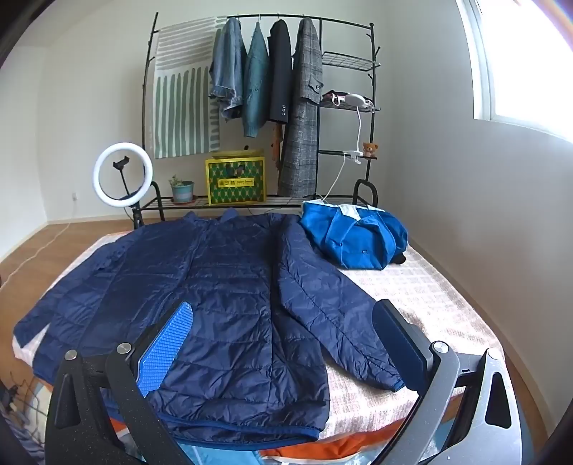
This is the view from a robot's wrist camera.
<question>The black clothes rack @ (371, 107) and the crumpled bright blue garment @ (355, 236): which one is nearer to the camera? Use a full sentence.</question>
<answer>Looking at the black clothes rack @ (371, 107) and the crumpled bright blue garment @ (355, 236), the camera sits closer to the crumpled bright blue garment.</answer>
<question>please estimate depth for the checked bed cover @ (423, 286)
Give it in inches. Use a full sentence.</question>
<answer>The camera sees the checked bed cover @ (423, 286) at a depth of 18.0in.</answer>
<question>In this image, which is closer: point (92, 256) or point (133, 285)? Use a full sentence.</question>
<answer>In the depth comparison of point (92, 256) and point (133, 285), the closer one is point (133, 285).</answer>
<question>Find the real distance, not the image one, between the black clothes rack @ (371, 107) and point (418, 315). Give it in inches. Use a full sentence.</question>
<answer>Measured point to point, the black clothes rack @ (371, 107) and point (418, 315) are 43.0in apart.</answer>
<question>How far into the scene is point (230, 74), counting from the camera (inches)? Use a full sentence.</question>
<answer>Point (230, 74) lies at roughly 30.3in from the camera.</answer>
